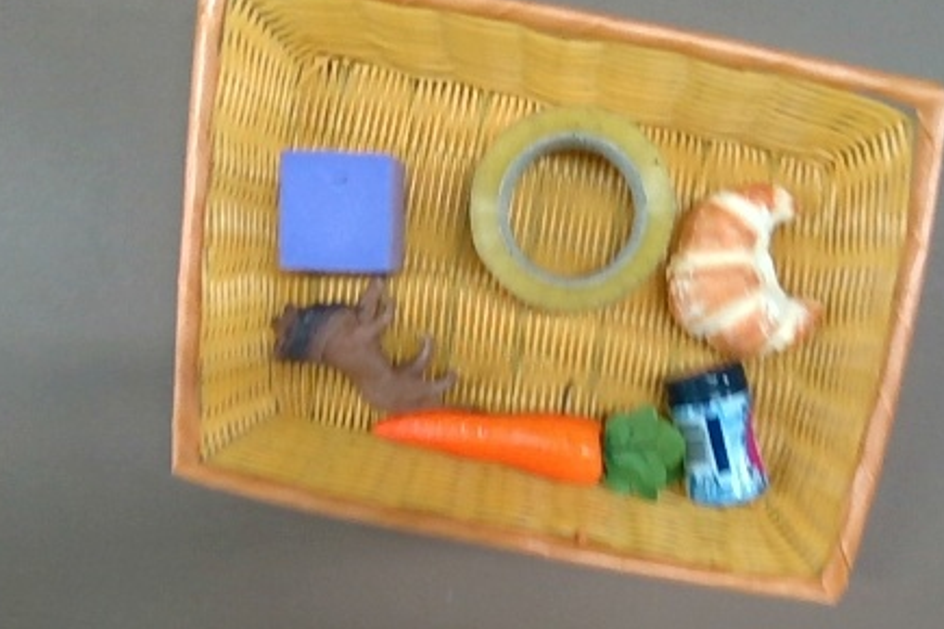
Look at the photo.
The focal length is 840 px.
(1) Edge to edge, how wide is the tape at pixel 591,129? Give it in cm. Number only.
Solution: 11
